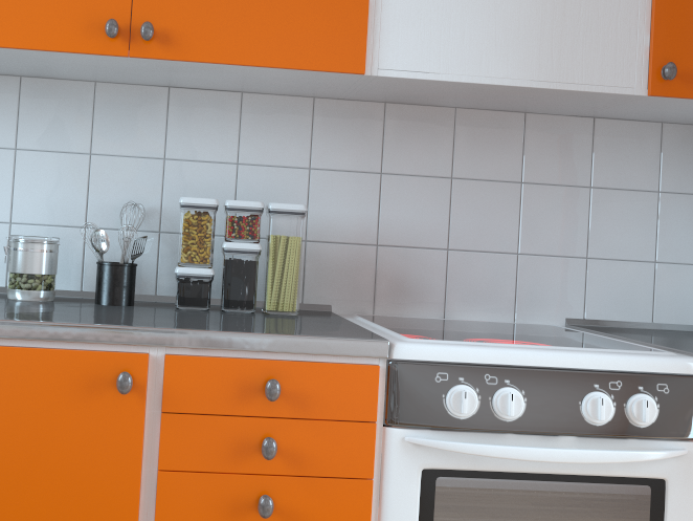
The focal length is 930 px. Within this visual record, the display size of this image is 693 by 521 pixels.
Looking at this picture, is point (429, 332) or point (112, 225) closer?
point (429, 332)

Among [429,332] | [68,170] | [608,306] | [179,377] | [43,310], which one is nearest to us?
[179,377]

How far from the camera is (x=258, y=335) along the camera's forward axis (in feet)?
5.58

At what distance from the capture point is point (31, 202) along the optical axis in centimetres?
226

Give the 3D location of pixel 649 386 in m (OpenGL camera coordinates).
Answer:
(0.57, -0.23, -1.83)

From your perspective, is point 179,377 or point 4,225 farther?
point 4,225

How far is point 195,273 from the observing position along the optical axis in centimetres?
213

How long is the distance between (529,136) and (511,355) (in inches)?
34.6

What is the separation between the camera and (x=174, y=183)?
2.32 m

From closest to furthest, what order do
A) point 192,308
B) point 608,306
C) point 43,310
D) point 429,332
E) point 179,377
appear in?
point 179,377 < point 43,310 < point 429,332 < point 192,308 < point 608,306

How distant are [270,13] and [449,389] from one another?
89cm

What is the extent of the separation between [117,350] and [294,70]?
0.75m

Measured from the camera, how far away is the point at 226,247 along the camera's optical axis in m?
2.14

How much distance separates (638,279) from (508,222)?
1.25ft

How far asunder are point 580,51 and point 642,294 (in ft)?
2.42

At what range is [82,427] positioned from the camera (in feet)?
5.41

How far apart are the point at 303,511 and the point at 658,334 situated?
1084 mm

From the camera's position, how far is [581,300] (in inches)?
99.2

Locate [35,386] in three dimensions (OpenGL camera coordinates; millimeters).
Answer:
(-558, -227, -1631)

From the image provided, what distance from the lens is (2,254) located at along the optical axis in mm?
2254

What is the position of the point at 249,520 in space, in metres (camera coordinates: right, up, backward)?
(-0.18, -0.47, -1.71)

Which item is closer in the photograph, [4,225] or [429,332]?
[429,332]

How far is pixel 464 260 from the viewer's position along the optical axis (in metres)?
2.46
